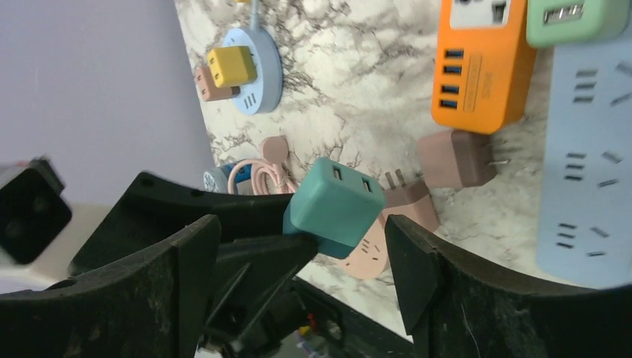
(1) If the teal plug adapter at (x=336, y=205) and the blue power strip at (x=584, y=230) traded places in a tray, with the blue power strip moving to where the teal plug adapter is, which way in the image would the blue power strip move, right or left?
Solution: left
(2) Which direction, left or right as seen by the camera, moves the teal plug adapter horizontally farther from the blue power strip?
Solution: left
